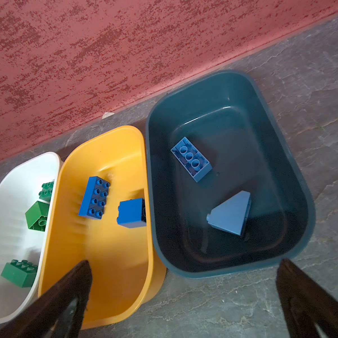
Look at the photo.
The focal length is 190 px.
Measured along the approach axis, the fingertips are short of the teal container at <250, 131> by 0.214m.
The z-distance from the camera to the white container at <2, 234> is 0.349m.
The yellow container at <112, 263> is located 0.232m from the end effector's fingertips.
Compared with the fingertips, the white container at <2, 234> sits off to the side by 0.328m to the left.
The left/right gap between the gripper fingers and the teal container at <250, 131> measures 0.109m to the right.
